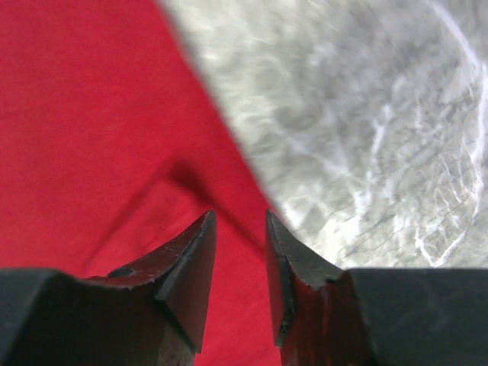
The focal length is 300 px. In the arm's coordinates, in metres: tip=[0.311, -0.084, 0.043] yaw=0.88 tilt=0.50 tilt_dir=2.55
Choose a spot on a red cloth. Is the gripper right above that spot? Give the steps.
Red cloth: pixel (119, 152)
Where the gripper would land: (244, 193)
Offset right in the image ≈ -0.071 m
Offset up in the image ≈ 0.024 m
Image right, in the arm's axes = (cos(yaw), sin(yaw)) = (cos(0.88), sin(0.88)) = (0.637, 0.771)
Image up, in the arm's axes = (-sin(yaw), cos(yaw)) = (-0.771, 0.637)
Move = offset right * image right + offset up * image up = -0.071 * (0.637, 0.771) + 0.024 * (-0.771, 0.637) = (-0.064, -0.039) m
Goal = tip + move = (0.311, -0.084) + (-0.064, -0.039) = (0.247, -0.123) m
Length of the move = sqrt((-0.064)^2 + (-0.039)^2) = 0.075 m
Lined up (within 0.02 m)? 0.075 >= 0.02, so no
